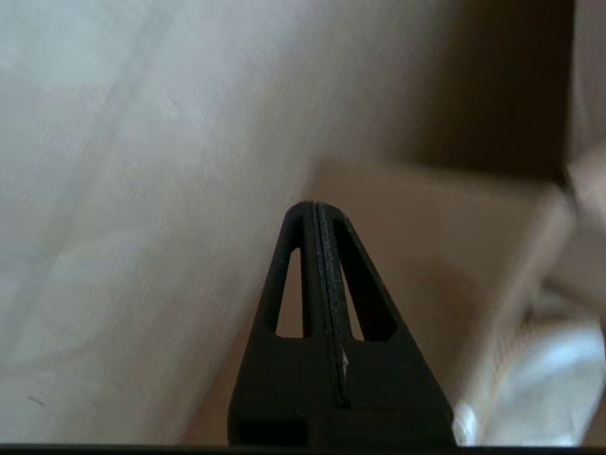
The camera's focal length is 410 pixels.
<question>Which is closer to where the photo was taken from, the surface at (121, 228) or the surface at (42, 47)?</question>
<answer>surface at (42, 47)</answer>
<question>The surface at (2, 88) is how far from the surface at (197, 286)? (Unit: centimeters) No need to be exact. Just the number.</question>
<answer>11</answer>
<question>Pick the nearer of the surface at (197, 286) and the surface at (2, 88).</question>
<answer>surface at (2, 88)</answer>
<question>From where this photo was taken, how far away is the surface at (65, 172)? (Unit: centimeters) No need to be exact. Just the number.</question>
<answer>15</answer>
